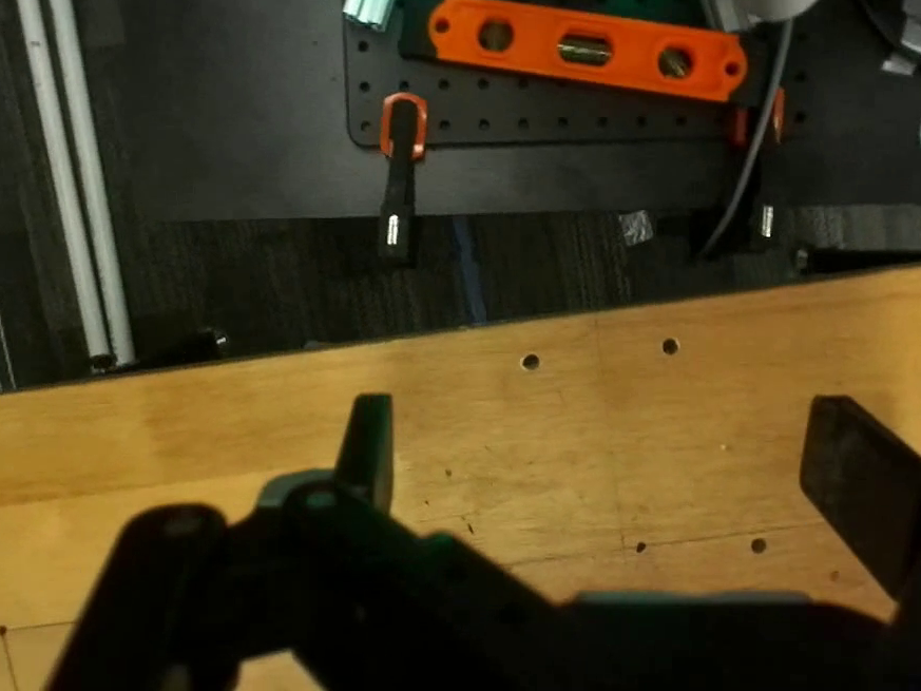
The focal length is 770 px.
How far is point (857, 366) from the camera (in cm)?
44.4
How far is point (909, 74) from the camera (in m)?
0.478
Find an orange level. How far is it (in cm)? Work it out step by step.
Location: (576, 45)
Opposite edges: (405, 21), (760, 73)
Size in pixels = √((760 − 405)² + (73 − 21)²) = 359 px
True size ≈ 21.8 cm
Distance from the camera = focal length × true size ÷ size in pixels = 770 × 21.8 ÷ 359 = 46.8 cm
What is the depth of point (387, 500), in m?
0.146
